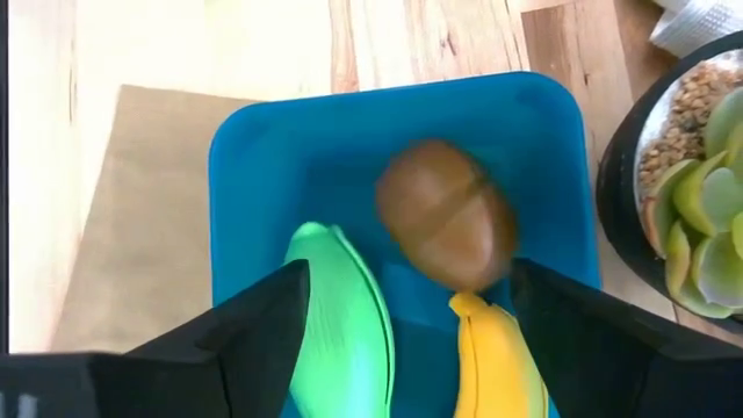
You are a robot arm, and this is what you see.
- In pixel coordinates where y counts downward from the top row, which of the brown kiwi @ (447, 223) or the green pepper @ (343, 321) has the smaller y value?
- the brown kiwi
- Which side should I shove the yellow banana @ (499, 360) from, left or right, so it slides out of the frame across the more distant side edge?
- right
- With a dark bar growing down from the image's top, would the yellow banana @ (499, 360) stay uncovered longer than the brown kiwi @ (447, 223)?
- yes
